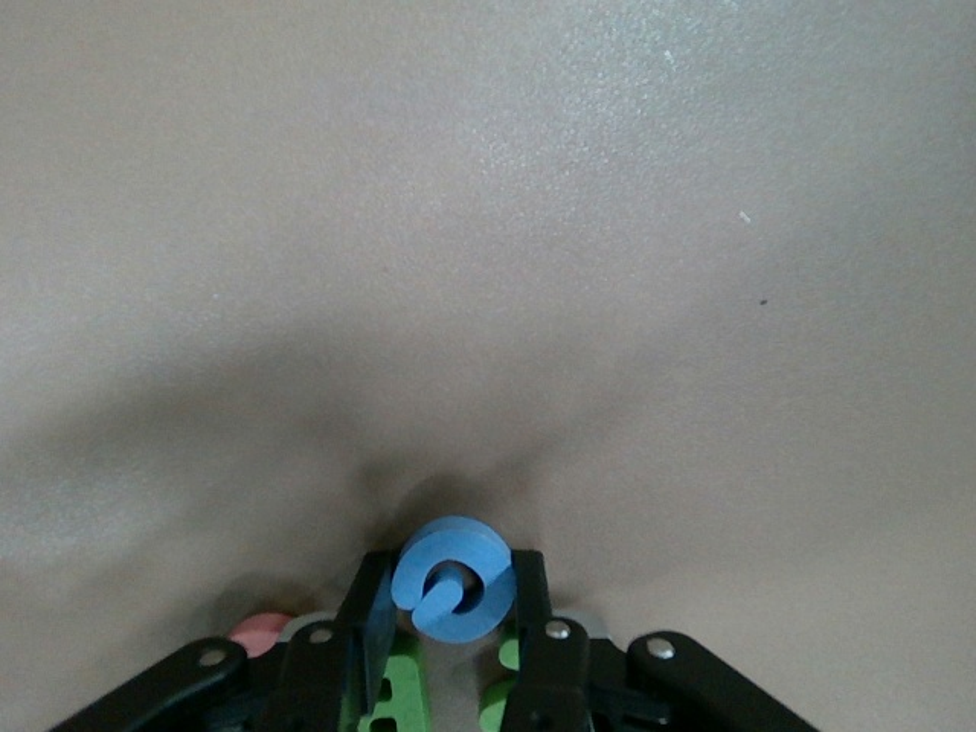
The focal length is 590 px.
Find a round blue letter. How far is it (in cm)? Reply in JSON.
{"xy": [455, 578], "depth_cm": 15.0}
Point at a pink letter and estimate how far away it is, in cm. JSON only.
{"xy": [263, 627], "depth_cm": 15.5}
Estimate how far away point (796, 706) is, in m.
0.167
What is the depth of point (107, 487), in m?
0.153
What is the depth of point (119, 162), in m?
0.139
